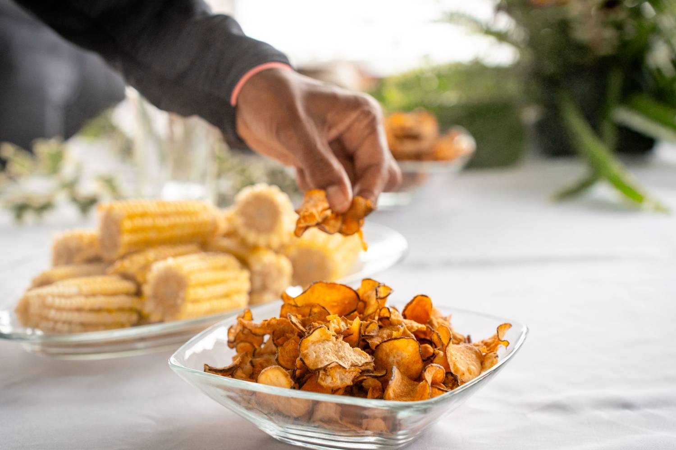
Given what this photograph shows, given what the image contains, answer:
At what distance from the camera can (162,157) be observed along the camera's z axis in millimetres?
1237

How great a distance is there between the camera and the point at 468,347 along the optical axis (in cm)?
49

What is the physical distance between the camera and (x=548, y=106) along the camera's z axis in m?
1.90

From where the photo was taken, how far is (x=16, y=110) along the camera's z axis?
221 cm

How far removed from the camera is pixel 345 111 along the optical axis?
28.7 inches

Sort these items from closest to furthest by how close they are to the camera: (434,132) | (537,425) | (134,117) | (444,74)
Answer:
(537,425) < (134,117) < (434,132) < (444,74)

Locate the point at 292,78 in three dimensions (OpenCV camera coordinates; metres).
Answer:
(-0.05, -0.17, 0.71)

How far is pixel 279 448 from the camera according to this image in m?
0.47

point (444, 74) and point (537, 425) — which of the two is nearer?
point (537, 425)

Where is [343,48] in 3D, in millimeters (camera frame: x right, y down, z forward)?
(33, -1136, 3887)

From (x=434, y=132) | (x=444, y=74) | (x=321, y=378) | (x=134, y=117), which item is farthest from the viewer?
(x=444, y=74)

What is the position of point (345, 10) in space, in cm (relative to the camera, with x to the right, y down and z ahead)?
(5, -135, 380)

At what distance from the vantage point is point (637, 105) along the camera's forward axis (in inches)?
65.2

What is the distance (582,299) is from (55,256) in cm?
71

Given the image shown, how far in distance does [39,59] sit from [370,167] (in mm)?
1979

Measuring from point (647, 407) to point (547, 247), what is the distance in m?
0.56

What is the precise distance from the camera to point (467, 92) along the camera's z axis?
1976 millimetres

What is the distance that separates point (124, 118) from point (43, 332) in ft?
5.56

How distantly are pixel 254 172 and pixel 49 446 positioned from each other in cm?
94

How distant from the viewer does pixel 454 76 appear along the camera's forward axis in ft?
6.50

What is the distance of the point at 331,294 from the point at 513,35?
156cm

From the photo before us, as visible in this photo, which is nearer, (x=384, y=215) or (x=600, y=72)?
(x=384, y=215)

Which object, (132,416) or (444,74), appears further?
(444,74)
